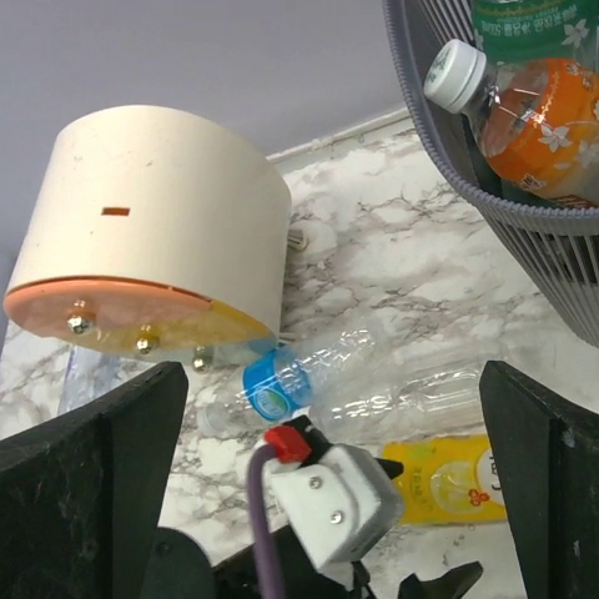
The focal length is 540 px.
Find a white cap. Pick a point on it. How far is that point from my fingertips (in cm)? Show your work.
Where the fingertips would meet: pixel (329, 370), depth ≈ 14.9 cm
White cap: pixel (454, 74), depth ≈ 24.8 cm
Forward = object depth − fingertip depth = 24.8 − 14.9 = 9.9 cm
Right of the fingertips ≈ 5.3 cm
Down from the fingertips ≈ -12.4 cm
Total distance = √(forward² + right² + down²) = √(9.9² + 5.3² + (-12.4)²) = 16.7 cm
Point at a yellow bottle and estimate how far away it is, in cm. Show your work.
Position in the image: (448, 483)
Edges: (439, 438), (448, 523)
Span in the image = √((448 − 439)² + (523 − 438)²) = 85 px
True span ≈ 6.5 cm
Depth = focal length × true span / span in the image = 540 × 6.5 / 85 = 41.3 cm
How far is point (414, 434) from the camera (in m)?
0.506
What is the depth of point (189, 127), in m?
0.467
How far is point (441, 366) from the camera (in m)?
0.517
